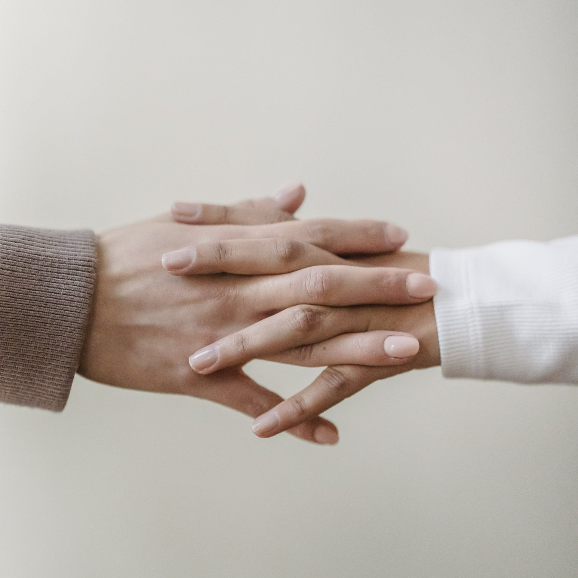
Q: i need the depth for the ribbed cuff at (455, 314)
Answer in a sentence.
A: Along the camera's viewing axis, the ribbed cuff at (455, 314) is 41.3 centimetres out.
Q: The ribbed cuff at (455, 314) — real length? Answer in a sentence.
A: End to end, the ribbed cuff at (455, 314) spans about 6.5 centimetres.
